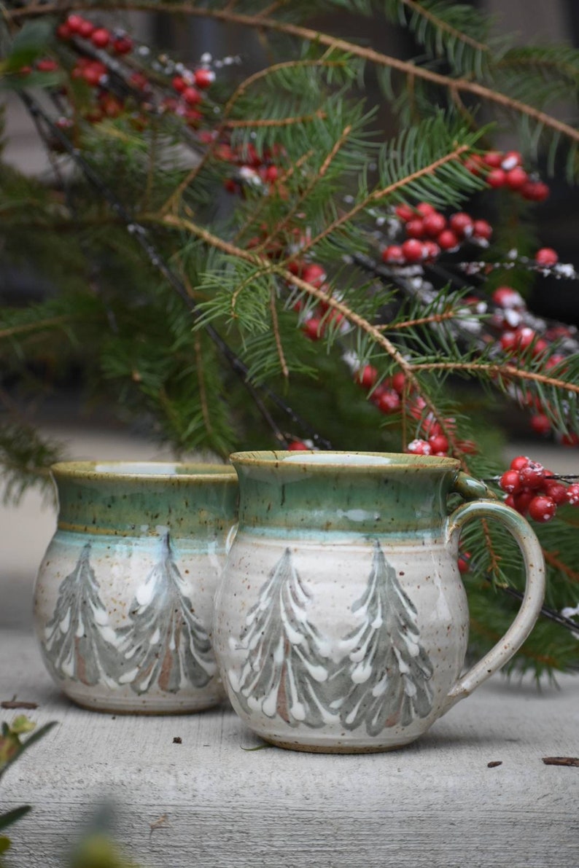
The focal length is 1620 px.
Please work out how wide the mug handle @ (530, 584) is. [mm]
Measured across, the mug handle @ (530, 584) comes to 36 mm.

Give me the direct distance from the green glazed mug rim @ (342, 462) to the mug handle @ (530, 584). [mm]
The mug handle @ (530, 584) lies at a distance from the green glazed mug rim @ (342, 462) of about 80 mm.

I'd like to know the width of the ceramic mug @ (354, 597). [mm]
The real-world width of the ceramic mug @ (354, 597) is close to 103 mm.

